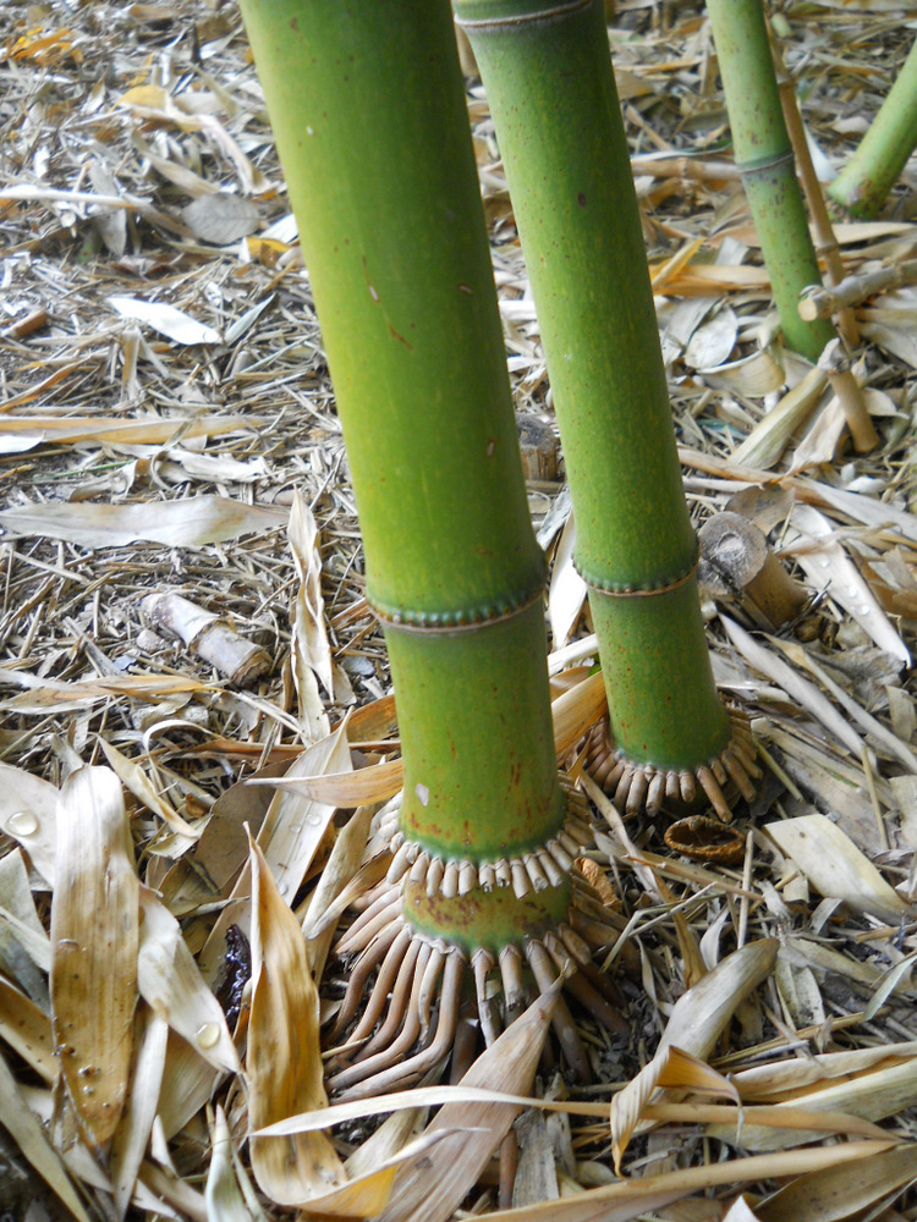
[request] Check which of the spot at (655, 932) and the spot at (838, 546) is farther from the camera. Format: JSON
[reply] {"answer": "spot at (838, 546)"}
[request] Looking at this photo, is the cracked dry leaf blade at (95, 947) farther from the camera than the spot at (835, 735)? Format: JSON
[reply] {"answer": false}
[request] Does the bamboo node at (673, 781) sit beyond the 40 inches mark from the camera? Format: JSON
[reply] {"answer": false}
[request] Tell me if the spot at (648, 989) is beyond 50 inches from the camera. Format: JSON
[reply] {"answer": false}
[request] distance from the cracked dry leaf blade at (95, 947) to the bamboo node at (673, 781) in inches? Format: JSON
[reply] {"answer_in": 10.5}
